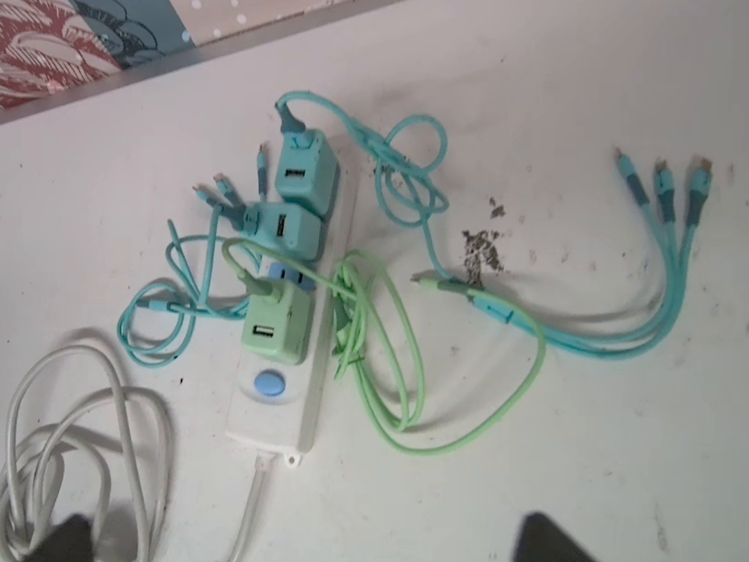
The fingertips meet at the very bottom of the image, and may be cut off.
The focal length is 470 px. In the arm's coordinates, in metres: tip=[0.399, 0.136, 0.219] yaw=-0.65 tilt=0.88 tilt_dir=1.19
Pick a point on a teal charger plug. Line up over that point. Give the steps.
Teal charger plug: pixel (307, 162)
Going straight down, the gripper lands at: (408, 487)
Offset right in the picture: about -0.037 m
Offset up in the picture: about 0.169 m
Picture right, in the arm's axes = (cos(yaw), sin(yaw)) = (cos(-0.65), sin(-0.65)) = (0.796, -0.605)
Picture up, in the arm's axes = (-sin(yaw), cos(yaw)) = (0.605, 0.796)
Move = offset right * picture right + offset up * picture up = -0.037 * (0.796, -0.605) + 0.169 * (0.605, 0.796) = (0.073, 0.157) m
New position = tip + move = (0.399, 0.136) + (0.073, 0.157) = (0.472, 0.293) m
Distance to move = sqrt(0.073^2 + 0.157^2) = 0.173 m
Lined up before moving (within 0.02 m)? 0.173 >= 0.02, so no
